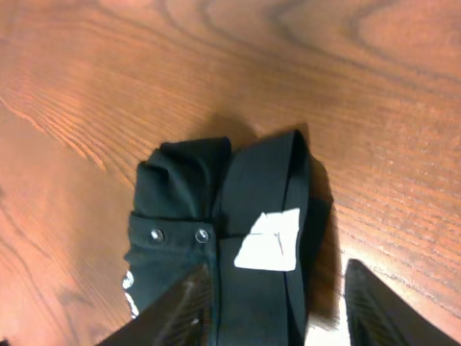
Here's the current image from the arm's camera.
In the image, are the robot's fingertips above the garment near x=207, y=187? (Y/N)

N

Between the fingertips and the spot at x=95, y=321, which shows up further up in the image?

The fingertips

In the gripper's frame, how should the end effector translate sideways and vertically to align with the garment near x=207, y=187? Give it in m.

Left by 0.061 m; down by 0.058 m

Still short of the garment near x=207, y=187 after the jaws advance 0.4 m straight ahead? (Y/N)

N

